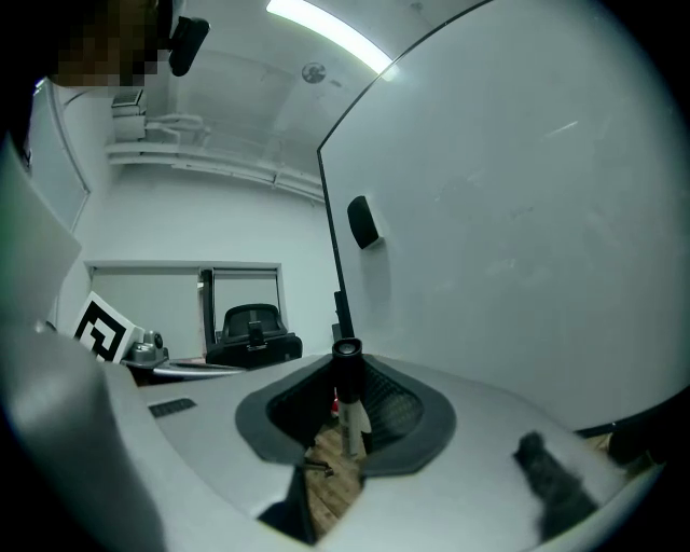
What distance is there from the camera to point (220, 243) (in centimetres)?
146.6

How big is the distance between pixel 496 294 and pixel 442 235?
11.4cm

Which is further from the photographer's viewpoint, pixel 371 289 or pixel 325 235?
pixel 325 235

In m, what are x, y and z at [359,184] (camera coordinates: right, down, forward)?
(0.029, -0.225, 0.366)

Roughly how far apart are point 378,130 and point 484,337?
466 millimetres

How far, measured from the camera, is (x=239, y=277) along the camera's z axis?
5.369 feet

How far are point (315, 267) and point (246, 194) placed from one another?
1320mm

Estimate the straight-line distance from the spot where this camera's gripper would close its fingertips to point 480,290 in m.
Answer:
0.203

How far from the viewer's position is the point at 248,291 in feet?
5.454

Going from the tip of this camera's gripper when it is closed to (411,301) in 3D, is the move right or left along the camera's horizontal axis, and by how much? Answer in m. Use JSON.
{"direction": "right", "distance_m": 0.117}

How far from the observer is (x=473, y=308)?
7.48 inches

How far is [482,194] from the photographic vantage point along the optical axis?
0.569 feet

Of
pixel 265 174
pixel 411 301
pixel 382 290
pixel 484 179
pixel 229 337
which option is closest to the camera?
pixel 484 179

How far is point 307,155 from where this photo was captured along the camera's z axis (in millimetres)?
2179

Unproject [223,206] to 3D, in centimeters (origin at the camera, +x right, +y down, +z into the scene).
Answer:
(-144.8, -82.5, 154.9)

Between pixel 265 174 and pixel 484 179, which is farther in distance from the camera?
pixel 265 174

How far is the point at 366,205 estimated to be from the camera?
31.2cm

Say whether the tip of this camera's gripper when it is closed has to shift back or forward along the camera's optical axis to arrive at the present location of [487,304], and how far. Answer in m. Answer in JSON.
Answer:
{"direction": "forward", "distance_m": 0.069}

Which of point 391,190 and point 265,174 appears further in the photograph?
point 265,174

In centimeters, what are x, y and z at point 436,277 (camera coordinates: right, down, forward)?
(13.7, 0.1, 23.4)

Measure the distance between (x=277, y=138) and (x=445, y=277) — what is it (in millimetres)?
2712

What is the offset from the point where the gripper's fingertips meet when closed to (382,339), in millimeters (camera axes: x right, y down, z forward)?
(78, 74, 212)

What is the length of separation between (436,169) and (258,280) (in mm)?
1954

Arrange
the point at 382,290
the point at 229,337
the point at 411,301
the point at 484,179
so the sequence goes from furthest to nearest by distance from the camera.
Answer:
the point at 229,337 > the point at 382,290 > the point at 411,301 > the point at 484,179

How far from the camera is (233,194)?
1.641 meters

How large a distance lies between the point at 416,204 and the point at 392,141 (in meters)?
0.167

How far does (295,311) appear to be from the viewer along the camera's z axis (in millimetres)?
1802
